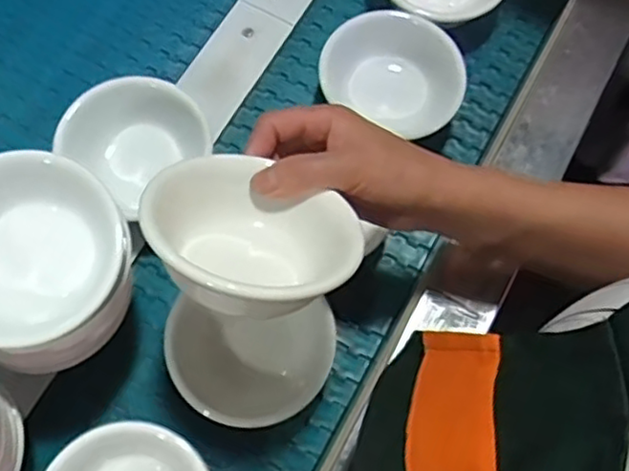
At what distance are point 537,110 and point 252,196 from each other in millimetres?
253

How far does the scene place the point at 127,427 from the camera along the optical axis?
42.5cm

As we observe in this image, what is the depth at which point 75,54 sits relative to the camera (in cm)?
55.9

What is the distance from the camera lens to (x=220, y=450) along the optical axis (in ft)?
1.538

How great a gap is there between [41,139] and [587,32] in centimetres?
44.0

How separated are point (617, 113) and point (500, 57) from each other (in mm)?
200

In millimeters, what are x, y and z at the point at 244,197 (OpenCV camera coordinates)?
(-41, -22, 388)

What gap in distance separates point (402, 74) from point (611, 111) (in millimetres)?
292

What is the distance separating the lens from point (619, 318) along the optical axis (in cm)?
23.2

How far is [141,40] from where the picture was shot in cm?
56.7

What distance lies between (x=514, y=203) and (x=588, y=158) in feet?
1.432

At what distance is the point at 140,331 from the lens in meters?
0.489

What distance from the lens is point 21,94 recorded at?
546 mm

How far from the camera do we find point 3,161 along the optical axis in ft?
1.248

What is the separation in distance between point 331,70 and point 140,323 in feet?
0.813

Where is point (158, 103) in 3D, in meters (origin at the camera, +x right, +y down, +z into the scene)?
(-0.118, -0.099, 0.501)

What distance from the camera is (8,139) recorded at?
533 millimetres

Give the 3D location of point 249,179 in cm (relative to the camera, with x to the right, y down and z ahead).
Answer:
(-3.7, -3.3, 38.6)
